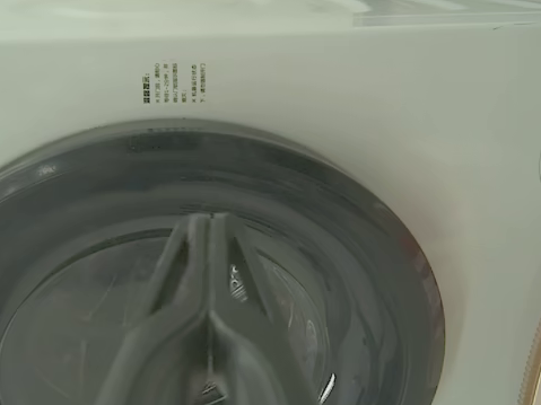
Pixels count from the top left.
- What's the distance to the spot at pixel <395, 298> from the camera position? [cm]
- around 49.1 centimeters
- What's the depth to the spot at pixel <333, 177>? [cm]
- around 44.5 centimeters
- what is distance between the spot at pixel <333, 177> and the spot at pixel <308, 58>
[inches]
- around 3.7 inches
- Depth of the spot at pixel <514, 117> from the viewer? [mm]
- around 479 millimeters
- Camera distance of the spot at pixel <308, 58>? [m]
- around 0.430 meters
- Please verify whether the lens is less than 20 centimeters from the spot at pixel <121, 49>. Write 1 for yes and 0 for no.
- 0
